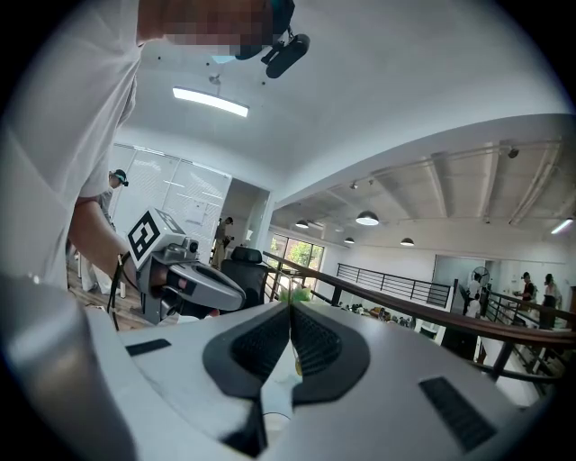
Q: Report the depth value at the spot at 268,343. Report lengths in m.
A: Its depth is about 0.08 metres.
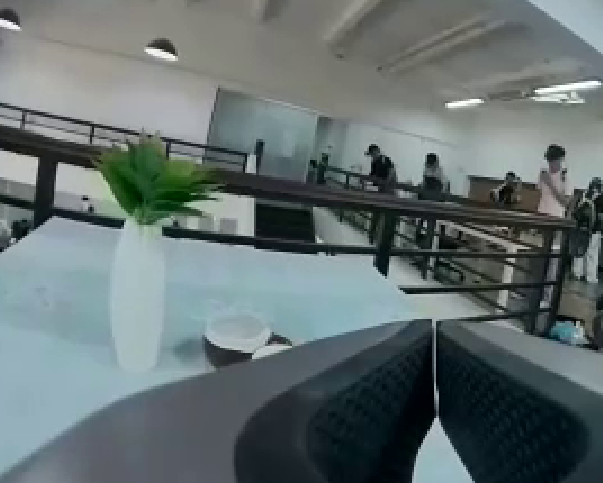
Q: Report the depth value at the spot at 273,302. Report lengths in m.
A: Its depth is about 0.82 metres.
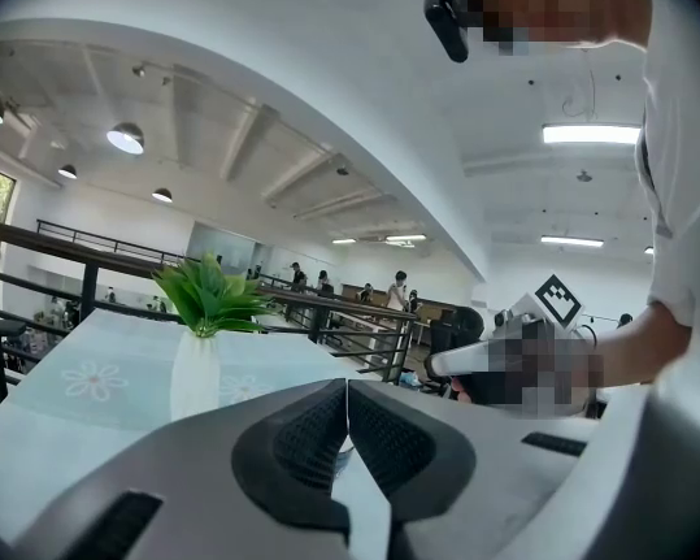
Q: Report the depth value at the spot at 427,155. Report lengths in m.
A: Its depth is about 1.97 metres.
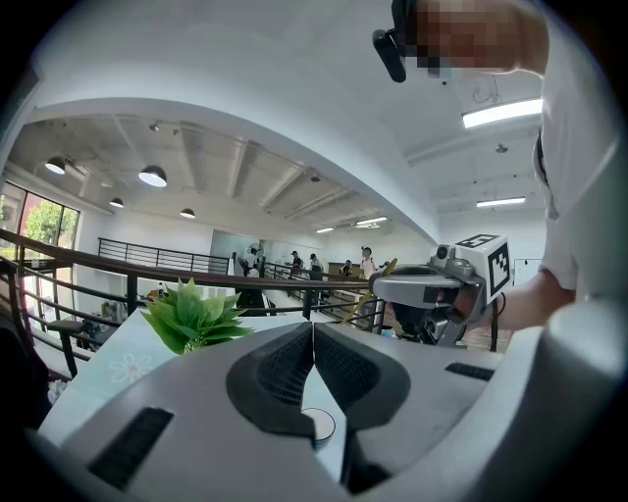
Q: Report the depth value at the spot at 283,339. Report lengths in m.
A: Its depth is about 0.08 metres.
